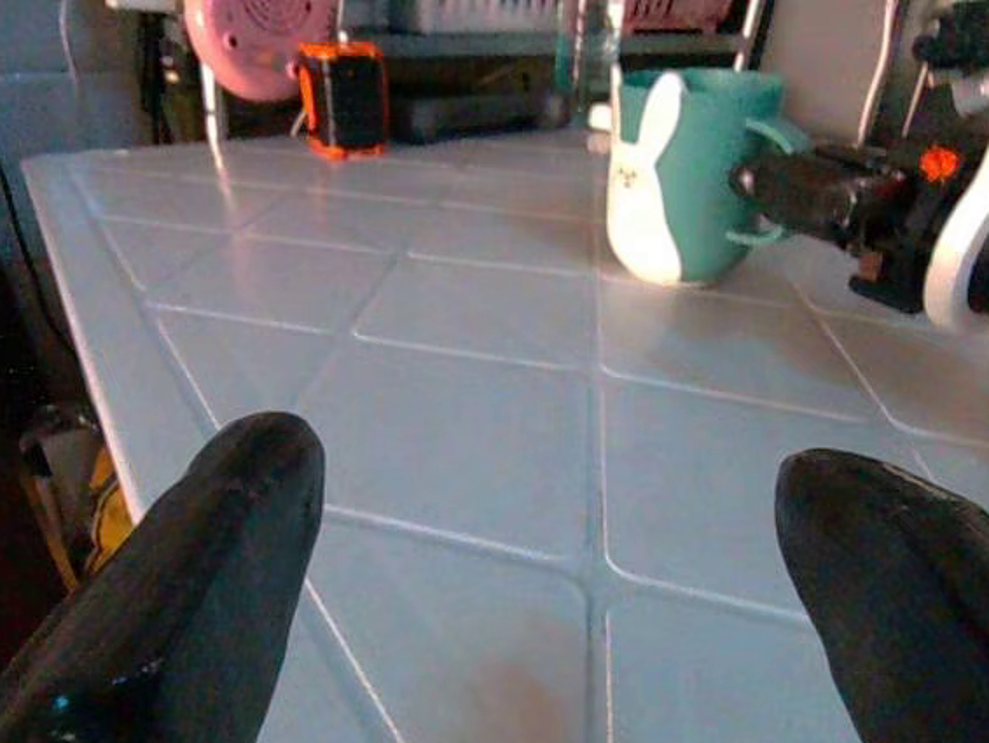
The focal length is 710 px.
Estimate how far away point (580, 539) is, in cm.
19.5
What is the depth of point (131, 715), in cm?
5.5
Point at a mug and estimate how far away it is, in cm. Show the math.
Pixel: (687, 166)
Edges: (706, 69), (706, 282)
Span in the image = 282 - 69 = 213 px
Real span ≈ 10.3 cm
Depth = focal length * real span / span in the image = 710 * 10.3 / 213 = 34.3 cm
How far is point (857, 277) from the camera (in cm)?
25.8
